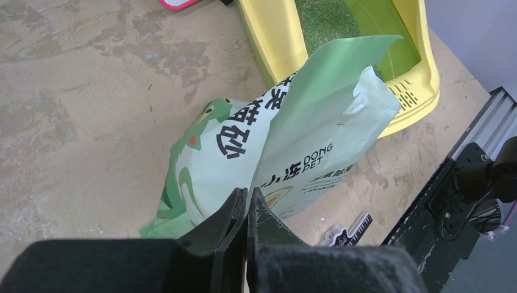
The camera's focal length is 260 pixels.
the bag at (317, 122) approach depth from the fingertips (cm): 3.6
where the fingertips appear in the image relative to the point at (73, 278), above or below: above
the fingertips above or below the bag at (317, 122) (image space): below
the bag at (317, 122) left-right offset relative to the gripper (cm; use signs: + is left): -4.1
